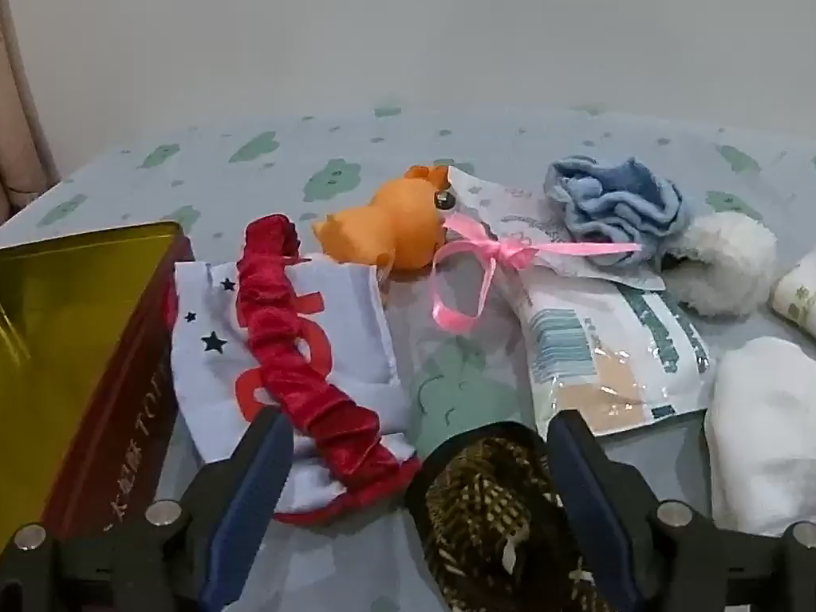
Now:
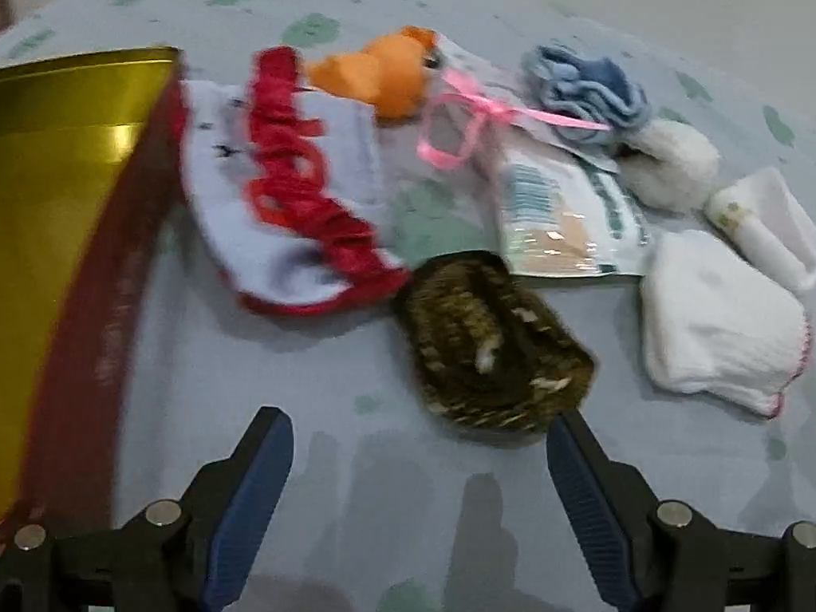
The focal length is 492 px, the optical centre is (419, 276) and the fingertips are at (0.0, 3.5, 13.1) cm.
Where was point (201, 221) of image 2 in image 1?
[190, 425]
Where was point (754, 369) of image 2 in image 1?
out of view
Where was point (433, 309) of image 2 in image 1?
[449, 504]
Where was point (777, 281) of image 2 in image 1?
out of view
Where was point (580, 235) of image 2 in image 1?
[625, 379]
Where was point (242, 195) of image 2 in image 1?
[231, 393]
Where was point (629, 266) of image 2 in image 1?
[688, 401]
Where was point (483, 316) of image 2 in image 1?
[506, 507]
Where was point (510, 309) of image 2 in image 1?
[540, 494]
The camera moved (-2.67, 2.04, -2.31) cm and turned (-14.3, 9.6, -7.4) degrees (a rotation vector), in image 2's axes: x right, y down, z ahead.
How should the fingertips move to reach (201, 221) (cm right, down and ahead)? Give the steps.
Same point in image 1: (190, 425)
Lens distortion: too large to triangulate
Depth ≈ 15.5 cm
Right of the camera ≈ -7.4 cm
Down from the camera ≈ -1.9 cm
Offset = (right, down, depth) - fingertips = (-7.4, -1.9, 15.5) - (0.0, 3.5, 13.1) = (-7.4, -5.4, 2.4) cm
Would the fingertips close on that exact spot? no
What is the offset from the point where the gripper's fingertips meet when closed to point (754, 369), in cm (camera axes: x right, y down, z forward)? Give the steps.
Same point in image 1: out of view, so can't triangulate
Depth ≈ 16.9 cm
Right of the camera ≈ 14.1 cm
Down from the camera ≈ 3.9 cm
Offset = (right, down, depth) - fingertips = (14.1, 3.9, 16.9) - (0.0, 3.5, 13.1) = (14.1, 0.4, 3.8) cm
Would the fingertips close on that exact spot? no
